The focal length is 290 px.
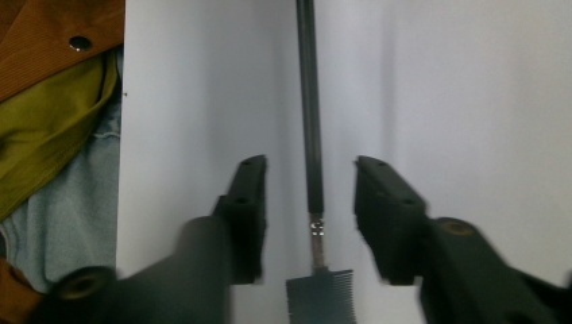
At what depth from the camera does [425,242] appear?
7.0 cm

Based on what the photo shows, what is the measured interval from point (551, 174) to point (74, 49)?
0.317 m

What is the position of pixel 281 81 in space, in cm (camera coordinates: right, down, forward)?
(-0.2, -4.3, 15.6)

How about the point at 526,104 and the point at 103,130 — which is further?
the point at 103,130

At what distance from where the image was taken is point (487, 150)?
0.144 metres

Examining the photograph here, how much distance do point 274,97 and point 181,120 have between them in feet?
0.177

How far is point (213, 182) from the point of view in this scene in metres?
0.162

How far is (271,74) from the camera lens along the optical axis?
0.157 metres

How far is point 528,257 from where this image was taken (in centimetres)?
14.2

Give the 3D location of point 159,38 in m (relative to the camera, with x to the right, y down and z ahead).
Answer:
(-0.070, -0.070, 0.164)

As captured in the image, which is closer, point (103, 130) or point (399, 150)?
point (399, 150)

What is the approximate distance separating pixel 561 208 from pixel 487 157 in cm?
4.1

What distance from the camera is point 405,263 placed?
75mm

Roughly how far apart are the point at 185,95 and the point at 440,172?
0.464 feet

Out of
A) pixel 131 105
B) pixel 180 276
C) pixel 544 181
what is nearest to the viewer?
pixel 180 276

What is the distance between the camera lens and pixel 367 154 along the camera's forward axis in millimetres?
151

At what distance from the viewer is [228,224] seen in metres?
0.076

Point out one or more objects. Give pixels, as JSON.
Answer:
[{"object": "rod", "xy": [309, 101]}]
